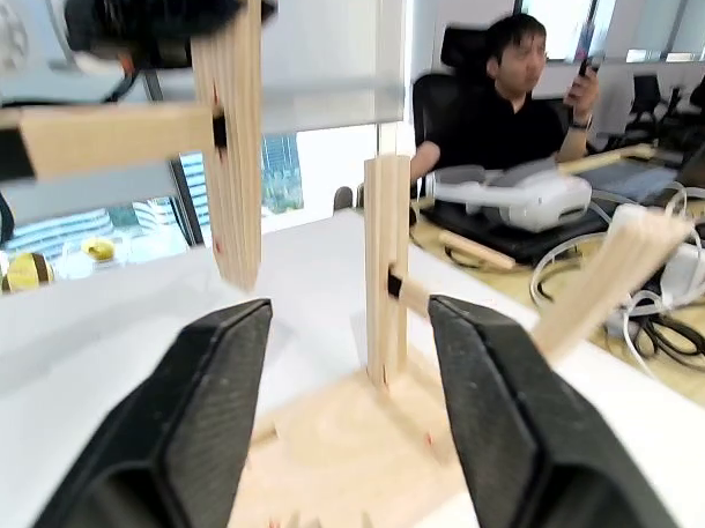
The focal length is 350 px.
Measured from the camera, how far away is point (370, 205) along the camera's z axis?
10.29 inches

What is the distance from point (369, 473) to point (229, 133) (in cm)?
28.0

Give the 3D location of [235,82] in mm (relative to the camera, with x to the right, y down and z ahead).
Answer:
(-71, -110, 219)

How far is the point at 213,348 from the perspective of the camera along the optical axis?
0.218 feet

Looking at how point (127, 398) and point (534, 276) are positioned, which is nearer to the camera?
point (127, 398)

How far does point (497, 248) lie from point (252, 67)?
1.690 feet

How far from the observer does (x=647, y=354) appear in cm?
40.4

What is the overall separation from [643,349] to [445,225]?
0.386 metres

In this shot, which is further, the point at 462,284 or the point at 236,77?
the point at 462,284

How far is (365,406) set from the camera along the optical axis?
0.339m

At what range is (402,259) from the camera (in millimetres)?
289

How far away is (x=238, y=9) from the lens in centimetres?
19.4

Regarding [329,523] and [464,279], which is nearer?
[329,523]

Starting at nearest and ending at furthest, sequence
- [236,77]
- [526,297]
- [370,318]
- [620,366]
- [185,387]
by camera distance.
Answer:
[185,387]
[236,77]
[370,318]
[620,366]
[526,297]

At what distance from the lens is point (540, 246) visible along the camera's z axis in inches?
23.55

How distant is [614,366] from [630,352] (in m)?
0.046

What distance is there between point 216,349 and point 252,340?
20mm

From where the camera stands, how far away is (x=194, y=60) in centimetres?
22.6

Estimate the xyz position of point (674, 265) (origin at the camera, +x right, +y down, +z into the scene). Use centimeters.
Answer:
(40.5, 0.2, 44.5)

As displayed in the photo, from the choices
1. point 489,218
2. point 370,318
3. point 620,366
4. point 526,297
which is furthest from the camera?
point 489,218

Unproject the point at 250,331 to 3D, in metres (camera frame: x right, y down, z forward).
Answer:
(-0.025, 0.016, 0.084)

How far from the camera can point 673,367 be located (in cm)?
38.9

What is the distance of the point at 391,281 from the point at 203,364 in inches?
9.28
